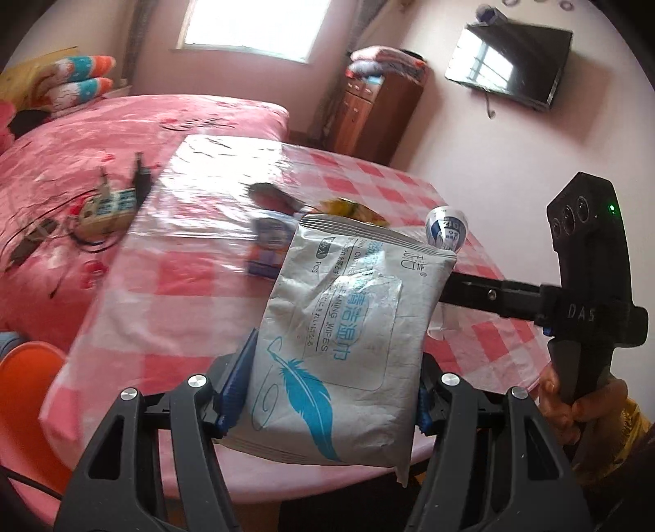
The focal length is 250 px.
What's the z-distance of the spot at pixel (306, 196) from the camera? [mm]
365 millimetres

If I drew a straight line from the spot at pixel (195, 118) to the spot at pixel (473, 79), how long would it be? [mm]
1303 millimetres

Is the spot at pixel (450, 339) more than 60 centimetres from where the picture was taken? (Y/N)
N

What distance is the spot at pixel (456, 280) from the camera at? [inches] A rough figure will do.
5 inches

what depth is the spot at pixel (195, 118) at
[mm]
803 millimetres

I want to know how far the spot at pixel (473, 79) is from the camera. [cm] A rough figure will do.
80 centimetres

